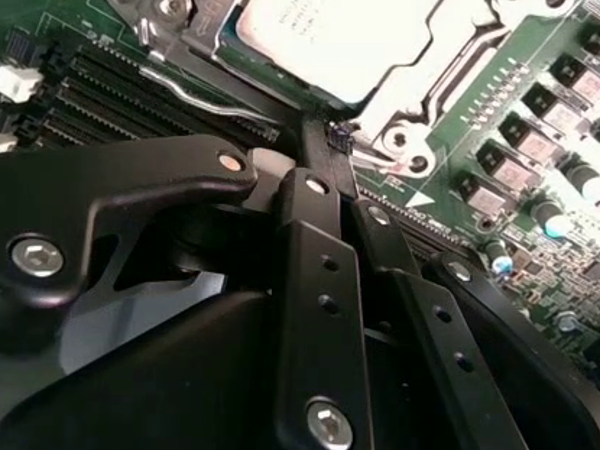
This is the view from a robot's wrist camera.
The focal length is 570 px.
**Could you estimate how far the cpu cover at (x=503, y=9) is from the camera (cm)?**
14.0

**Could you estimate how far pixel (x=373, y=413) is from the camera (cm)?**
7.9

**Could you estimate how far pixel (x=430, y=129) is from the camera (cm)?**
15.8

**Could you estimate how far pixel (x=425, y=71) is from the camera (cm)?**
14.7

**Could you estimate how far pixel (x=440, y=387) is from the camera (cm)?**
8.0

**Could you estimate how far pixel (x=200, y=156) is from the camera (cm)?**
10.7

